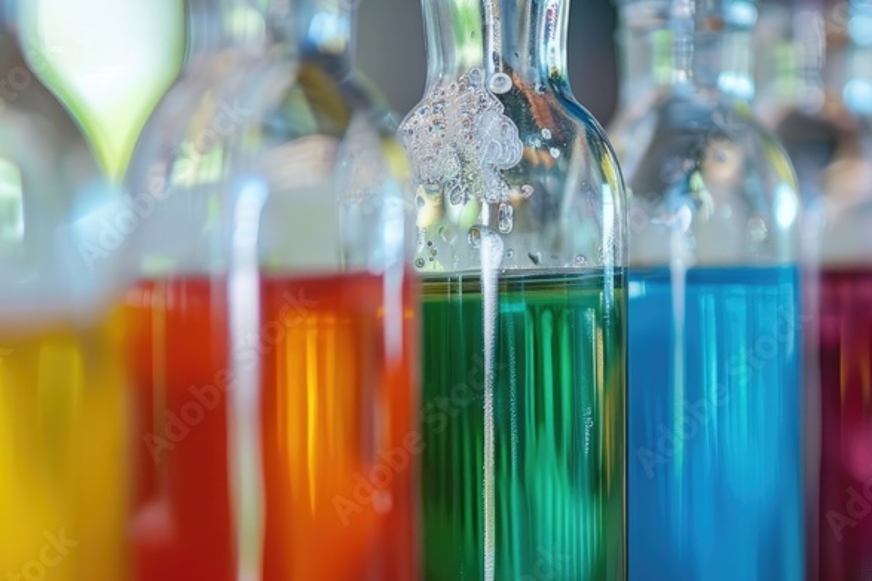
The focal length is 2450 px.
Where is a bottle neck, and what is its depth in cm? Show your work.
Location: (496, 18)
Endpoints: (422, 5), (565, 30)
Span in pixels = √((565 − 422)² + (30 − 5)²) = 145 px
Actual span ≈ 3.4 cm
Distance from the camera = focal length × actual span / span in pixels = 2450 × 3.4 / 145 = 57.4 cm
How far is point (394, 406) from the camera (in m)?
0.566
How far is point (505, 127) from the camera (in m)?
0.573
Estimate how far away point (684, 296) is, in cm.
64.4
